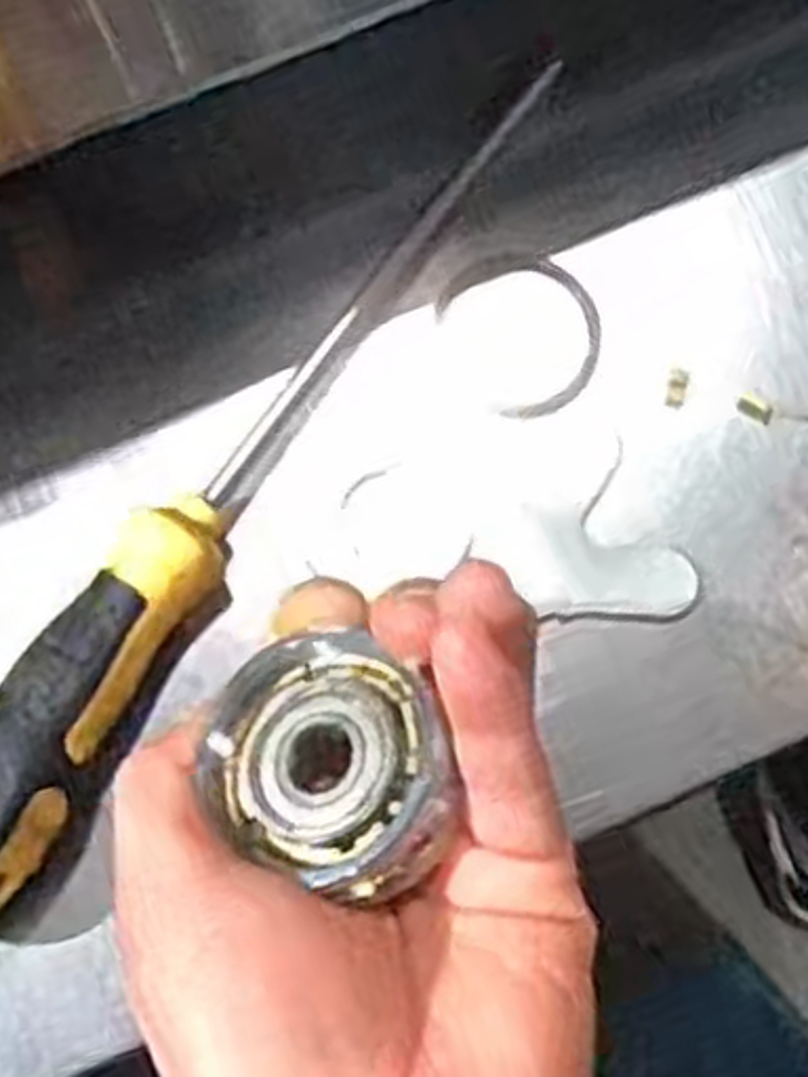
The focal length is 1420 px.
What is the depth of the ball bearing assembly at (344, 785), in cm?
25.7
